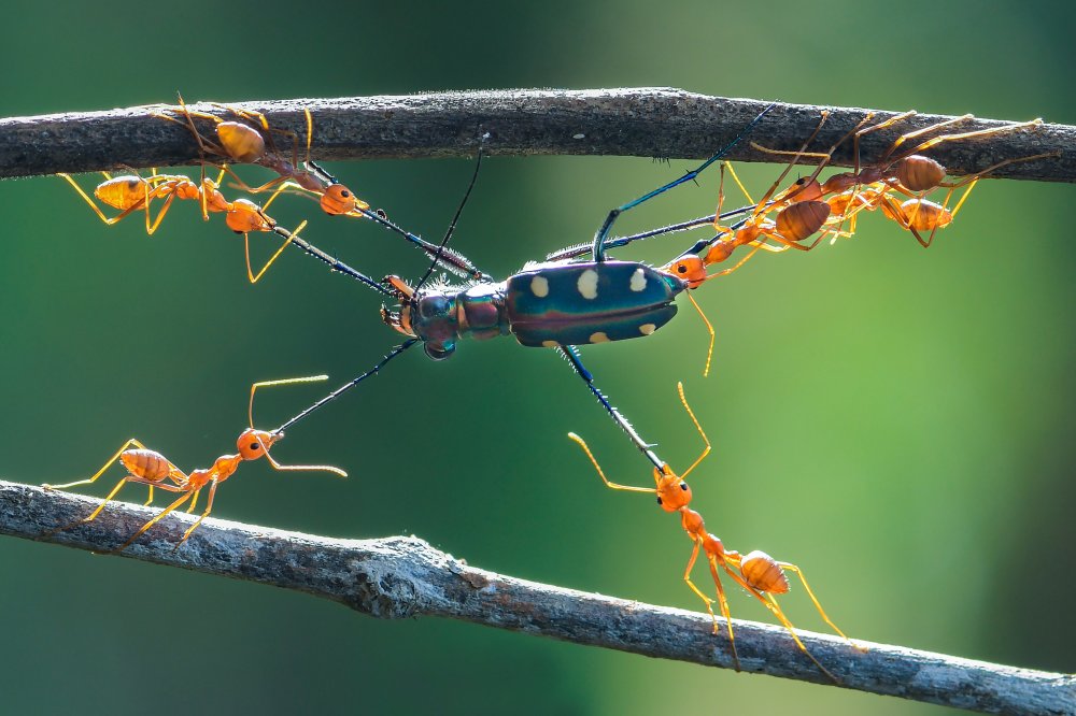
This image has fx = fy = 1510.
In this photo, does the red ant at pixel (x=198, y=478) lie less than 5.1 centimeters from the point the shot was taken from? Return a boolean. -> false
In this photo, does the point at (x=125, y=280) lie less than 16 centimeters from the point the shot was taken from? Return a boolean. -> true
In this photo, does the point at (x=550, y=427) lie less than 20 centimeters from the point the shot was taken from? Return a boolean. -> true
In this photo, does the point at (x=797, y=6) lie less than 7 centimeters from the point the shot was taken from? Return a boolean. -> false
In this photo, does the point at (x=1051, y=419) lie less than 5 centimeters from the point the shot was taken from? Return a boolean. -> false
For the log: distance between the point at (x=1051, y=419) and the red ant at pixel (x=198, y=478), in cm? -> 6.0
